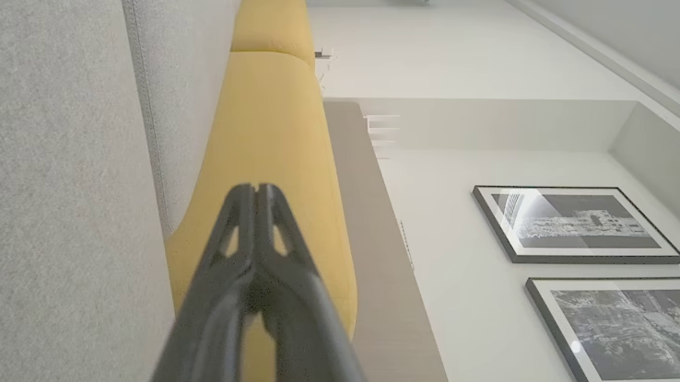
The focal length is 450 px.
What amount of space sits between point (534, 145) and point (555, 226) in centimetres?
60.3

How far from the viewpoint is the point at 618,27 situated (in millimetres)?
2721

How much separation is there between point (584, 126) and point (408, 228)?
3.613 feet

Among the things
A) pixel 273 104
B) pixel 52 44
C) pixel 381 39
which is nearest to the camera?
pixel 52 44

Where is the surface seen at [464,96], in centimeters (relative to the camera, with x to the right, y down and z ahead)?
(55.8, -43.8, 216.6)

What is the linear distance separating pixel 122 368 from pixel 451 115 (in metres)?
2.04

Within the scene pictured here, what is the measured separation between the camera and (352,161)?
1683 millimetres

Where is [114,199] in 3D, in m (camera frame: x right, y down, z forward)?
(-0.166, 0.007, 0.312)

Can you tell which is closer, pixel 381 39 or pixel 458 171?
pixel 458 171

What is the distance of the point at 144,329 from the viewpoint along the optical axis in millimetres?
394

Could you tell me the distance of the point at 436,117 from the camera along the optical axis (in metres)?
2.19

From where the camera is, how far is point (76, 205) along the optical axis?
0.817ft

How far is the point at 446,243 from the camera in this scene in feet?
5.88

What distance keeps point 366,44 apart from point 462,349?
1.78 meters

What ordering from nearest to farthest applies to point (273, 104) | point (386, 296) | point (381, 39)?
point (386, 296) → point (273, 104) → point (381, 39)

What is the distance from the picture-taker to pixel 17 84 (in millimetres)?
183

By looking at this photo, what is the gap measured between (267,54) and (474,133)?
1132mm

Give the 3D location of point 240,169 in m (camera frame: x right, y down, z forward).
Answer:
(-0.229, -0.049, 1.016)

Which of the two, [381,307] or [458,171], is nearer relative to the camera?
[381,307]

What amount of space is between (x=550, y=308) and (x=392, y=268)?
60.4 centimetres

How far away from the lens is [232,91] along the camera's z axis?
133.1cm

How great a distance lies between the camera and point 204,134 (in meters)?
0.87

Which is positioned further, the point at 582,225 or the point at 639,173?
the point at 639,173
